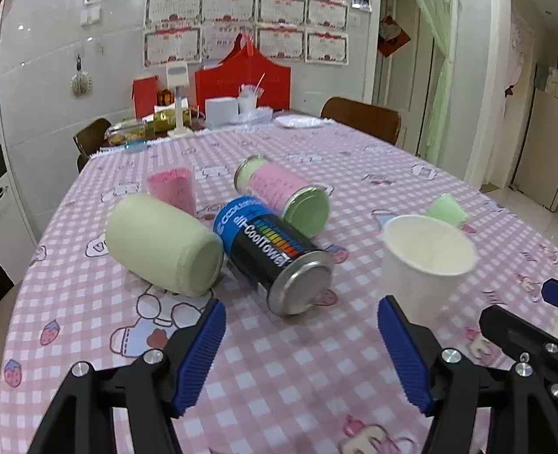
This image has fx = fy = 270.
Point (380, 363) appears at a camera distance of 0.182 m.
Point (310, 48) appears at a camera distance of 1.237 m.
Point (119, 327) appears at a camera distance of 0.203 m.
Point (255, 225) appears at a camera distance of 0.230 m.
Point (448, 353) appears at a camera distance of 0.067 m.
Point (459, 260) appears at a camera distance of 0.166 m.
